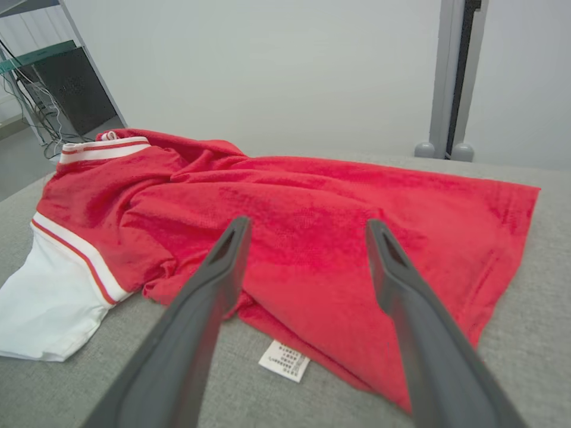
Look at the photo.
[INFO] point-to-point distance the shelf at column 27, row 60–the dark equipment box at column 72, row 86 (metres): 0.27
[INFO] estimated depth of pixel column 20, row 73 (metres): 1.66
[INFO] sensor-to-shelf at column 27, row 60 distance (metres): 1.58
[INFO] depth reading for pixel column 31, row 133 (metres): 2.28
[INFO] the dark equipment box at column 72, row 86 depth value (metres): 1.84
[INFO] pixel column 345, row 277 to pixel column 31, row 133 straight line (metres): 2.95
